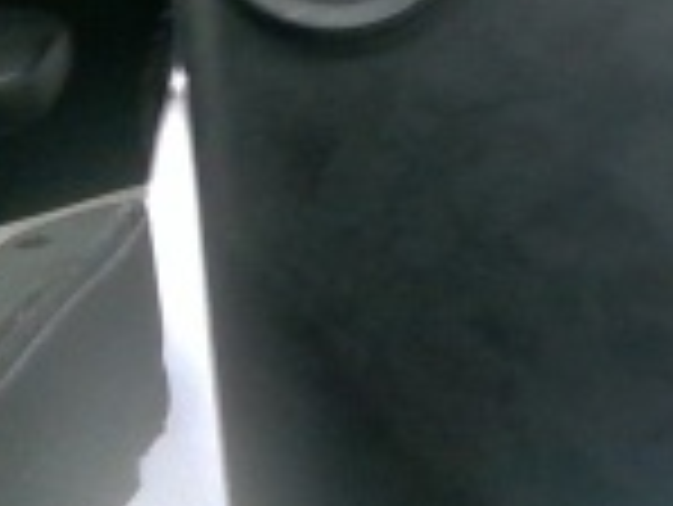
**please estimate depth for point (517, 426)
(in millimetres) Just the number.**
90

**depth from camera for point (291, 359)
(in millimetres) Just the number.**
92

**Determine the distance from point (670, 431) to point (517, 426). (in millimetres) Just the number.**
14

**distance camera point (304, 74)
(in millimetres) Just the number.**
89

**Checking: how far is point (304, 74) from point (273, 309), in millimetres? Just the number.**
21

